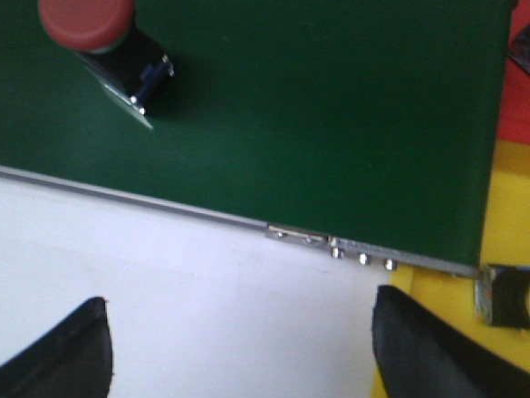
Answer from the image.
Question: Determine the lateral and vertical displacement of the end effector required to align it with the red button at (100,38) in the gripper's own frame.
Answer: 6 centimetres to the left; 7 centimetres up.

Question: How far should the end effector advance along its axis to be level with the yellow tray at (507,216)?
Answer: Approximately 18 centimetres.

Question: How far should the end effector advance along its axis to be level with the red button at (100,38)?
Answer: Approximately 9 centimetres.

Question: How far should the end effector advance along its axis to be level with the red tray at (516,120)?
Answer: Approximately 21 centimetres.

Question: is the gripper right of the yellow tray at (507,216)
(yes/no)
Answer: No.

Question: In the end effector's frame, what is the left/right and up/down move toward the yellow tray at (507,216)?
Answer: 18 centimetres to the right; 4 centimetres down.

